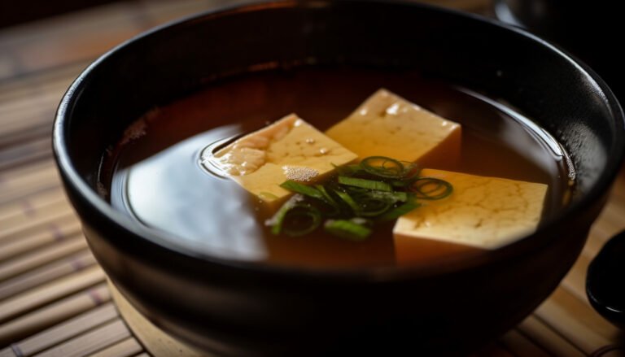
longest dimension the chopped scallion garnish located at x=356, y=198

Best guess, 0.046 metres.

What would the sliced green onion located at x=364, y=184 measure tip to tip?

About 0.014 metres.

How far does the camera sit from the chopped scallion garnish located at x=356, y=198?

0.250 metres or so.

